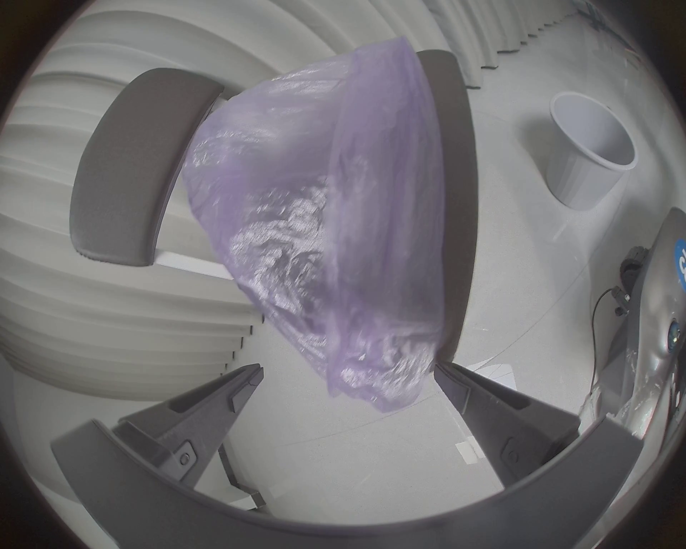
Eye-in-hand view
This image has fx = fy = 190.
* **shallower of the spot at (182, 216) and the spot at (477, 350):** The spot at (477, 350).
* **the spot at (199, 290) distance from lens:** 71.8 centimeters.
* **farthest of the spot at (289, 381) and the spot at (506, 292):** The spot at (289, 381).
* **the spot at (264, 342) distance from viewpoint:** 102.0 centimeters.
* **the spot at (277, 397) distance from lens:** 86.7 centimeters.
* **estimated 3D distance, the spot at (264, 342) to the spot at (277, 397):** 32.2 centimeters.
